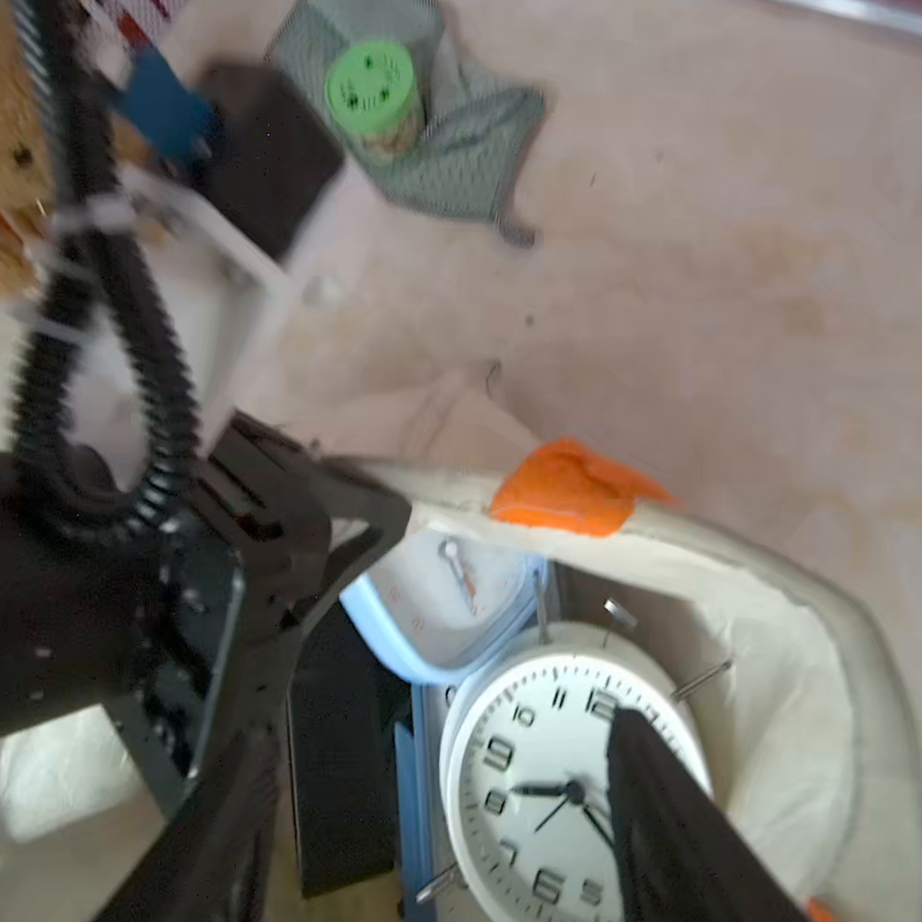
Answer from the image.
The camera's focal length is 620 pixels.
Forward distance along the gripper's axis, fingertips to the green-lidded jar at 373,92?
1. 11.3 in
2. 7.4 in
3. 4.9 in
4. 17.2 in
4
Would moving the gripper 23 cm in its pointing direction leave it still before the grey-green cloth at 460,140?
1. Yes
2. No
1
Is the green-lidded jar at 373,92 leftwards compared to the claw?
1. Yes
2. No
1
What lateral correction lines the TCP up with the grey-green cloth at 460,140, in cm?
1.8 cm right.
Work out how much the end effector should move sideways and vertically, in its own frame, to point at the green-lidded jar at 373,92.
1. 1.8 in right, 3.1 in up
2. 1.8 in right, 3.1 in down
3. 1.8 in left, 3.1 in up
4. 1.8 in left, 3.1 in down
3
